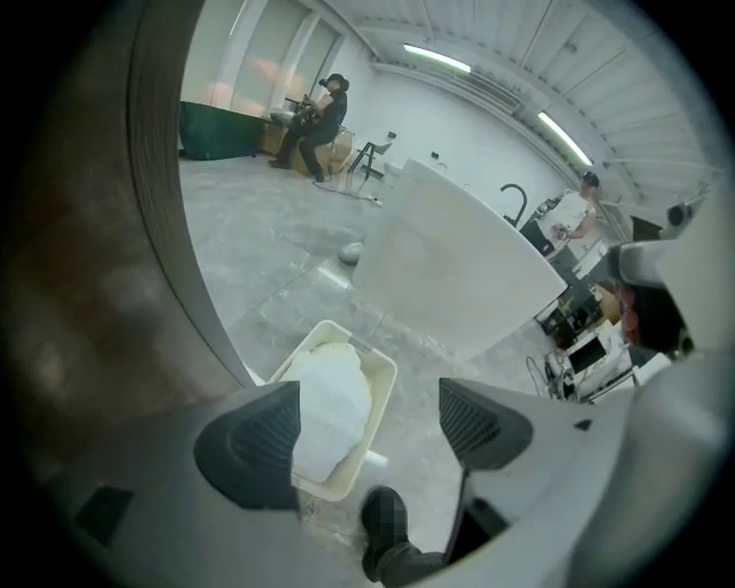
What distance separates pixel (x=427, y=280) from the floor at (x=276, y=253)?
Between pixel (x=427, y=280) and the floor at (x=276, y=253), the distance is 69.0 cm.
At which pixel can you see the big smooth white block, and how far away, in cm?
(x=448, y=258), 57.7 cm
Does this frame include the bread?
no
